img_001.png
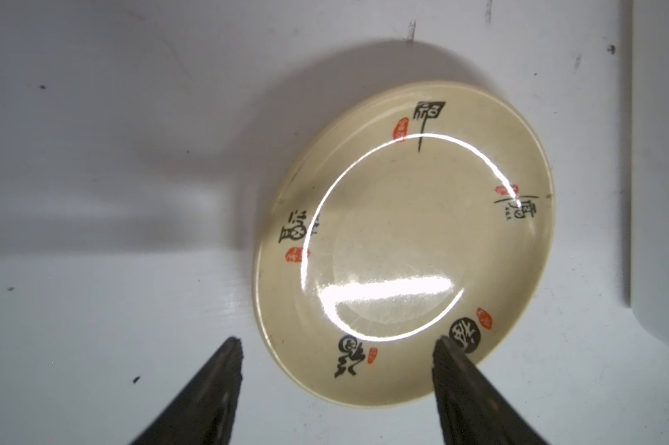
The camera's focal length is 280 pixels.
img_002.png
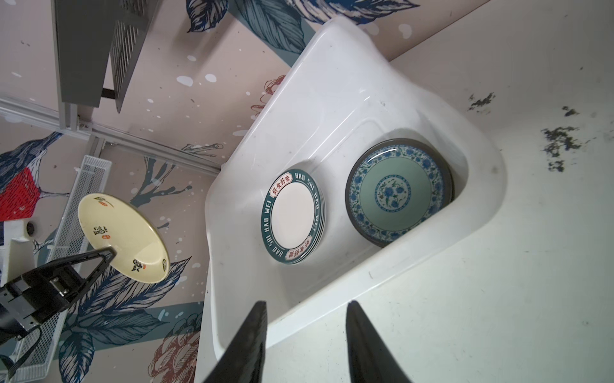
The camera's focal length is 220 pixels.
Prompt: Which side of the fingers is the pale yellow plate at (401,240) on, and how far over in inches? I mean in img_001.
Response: 1.3 in to the right

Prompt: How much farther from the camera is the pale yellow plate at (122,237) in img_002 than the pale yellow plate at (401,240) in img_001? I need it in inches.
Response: 7.7 in

